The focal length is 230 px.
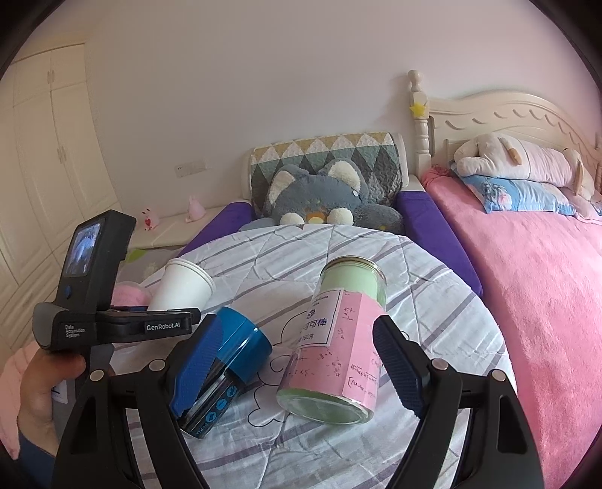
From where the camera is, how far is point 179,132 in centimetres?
112.3

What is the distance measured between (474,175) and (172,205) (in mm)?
1761

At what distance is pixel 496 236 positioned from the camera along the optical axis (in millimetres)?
485

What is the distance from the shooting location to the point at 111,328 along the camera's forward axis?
109mm

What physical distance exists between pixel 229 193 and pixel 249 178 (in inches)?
13.11

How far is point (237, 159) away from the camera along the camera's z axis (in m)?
1.17

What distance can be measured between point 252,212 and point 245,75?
723 millimetres

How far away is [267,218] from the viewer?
92.3 centimetres

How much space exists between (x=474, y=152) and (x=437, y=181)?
241 mm

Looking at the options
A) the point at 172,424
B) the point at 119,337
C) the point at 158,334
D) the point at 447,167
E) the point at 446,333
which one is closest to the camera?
the point at 172,424

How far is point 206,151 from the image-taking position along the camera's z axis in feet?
3.84

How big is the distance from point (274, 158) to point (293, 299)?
867 mm

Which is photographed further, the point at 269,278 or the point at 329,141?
the point at 329,141

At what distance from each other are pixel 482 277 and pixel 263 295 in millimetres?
510

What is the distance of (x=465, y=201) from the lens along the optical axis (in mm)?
676

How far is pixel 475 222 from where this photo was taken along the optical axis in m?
0.56

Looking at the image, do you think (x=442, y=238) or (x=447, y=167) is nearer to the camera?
(x=442, y=238)

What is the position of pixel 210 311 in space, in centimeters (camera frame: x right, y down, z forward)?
(-10.8, 6.7, 27.5)

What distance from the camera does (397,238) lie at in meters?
0.33

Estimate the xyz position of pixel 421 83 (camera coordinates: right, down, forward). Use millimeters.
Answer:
(565, -793, 714)

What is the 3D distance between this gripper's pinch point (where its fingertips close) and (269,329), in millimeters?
117

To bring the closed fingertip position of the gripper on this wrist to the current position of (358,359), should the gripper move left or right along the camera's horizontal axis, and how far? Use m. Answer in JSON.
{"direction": "right", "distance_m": 0.037}

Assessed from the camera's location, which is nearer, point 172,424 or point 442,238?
point 172,424

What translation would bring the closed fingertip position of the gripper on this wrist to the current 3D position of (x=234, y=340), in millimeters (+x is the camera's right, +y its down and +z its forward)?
(-49, 28, 40)

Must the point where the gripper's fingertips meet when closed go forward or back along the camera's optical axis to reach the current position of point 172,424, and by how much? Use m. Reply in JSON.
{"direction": "back", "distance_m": 0.083}

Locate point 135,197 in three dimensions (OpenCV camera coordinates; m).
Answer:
(-1.286, -0.481, 1.481)

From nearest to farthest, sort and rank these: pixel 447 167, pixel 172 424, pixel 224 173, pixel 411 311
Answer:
1. pixel 172 424
2. pixel 411 311
3. pixel 447 167
4. pixel 224 173
